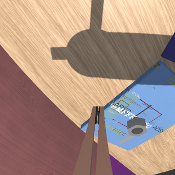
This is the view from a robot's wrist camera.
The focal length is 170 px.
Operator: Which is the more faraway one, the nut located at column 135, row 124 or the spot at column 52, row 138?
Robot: spot at column 52, row 138
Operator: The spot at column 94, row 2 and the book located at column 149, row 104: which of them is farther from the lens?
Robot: book located at column 149, row 104
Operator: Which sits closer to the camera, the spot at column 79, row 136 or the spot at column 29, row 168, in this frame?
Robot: spot at column 29, row 168
